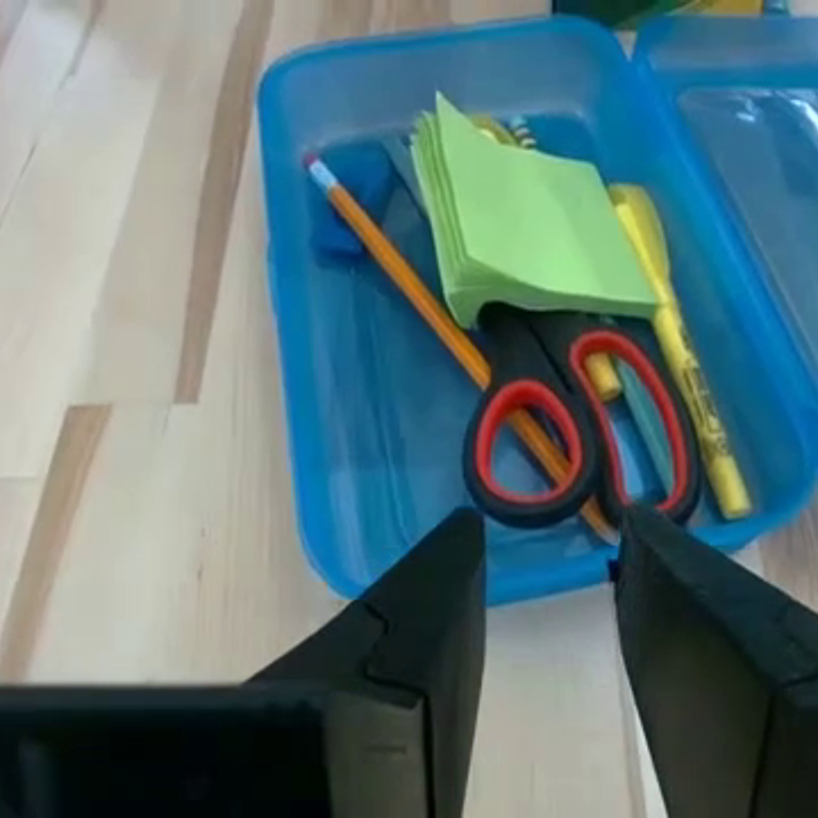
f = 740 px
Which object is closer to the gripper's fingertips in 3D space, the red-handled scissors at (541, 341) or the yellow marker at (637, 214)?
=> red-handled scissors
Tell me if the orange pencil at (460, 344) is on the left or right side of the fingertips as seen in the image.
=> left
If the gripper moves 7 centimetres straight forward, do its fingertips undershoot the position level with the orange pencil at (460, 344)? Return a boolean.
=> True
